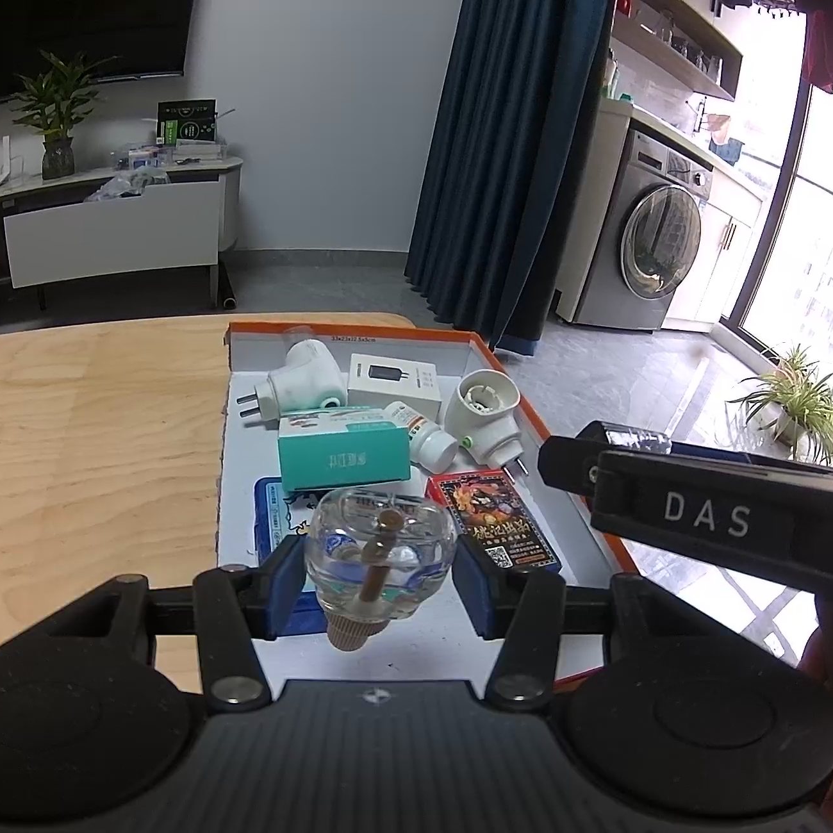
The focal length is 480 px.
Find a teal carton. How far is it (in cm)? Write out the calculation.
Position in the image: (344, 452)
Endpoints: (278, 456), (410, 437)
Apparent span = √((410 - 278)² + (456 - 437)²) = 133 px
True span ≈ 7.0 cm
Distance from the camera = focal length · true span / apparent span = 480 · 7.0 / 133 = 25.3 cm
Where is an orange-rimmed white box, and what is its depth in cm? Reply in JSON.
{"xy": [357, 334], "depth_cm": 41.6}
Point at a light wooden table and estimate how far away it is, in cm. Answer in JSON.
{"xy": [49, 449], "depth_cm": 30.3}
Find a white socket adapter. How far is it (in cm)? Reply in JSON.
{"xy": [485, 417], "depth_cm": 33.0}
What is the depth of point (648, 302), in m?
1.724
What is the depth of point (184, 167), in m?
1.066
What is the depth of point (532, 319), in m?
1.262
